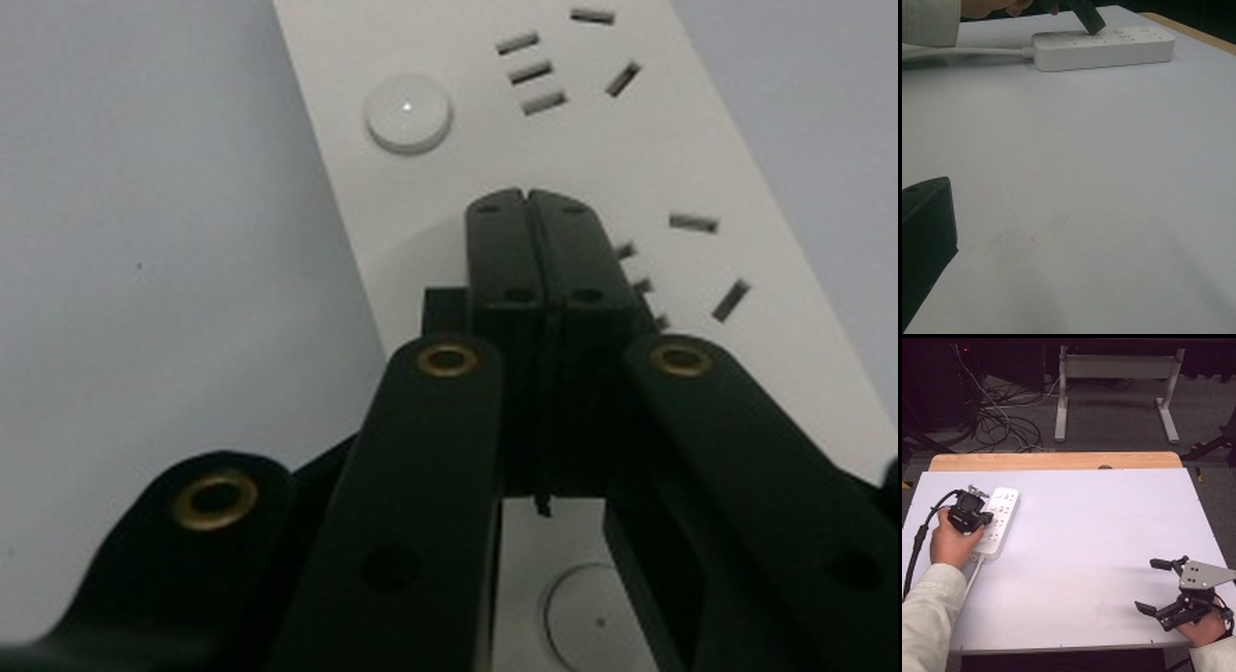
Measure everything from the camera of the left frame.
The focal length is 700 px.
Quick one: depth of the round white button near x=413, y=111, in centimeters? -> Its depth is about 12.1 cm.
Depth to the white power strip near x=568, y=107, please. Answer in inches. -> 4.8 in or so.
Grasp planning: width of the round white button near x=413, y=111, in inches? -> That'd be about 0.6 in.
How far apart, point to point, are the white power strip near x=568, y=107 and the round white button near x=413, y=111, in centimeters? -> Around 2.7 cm.
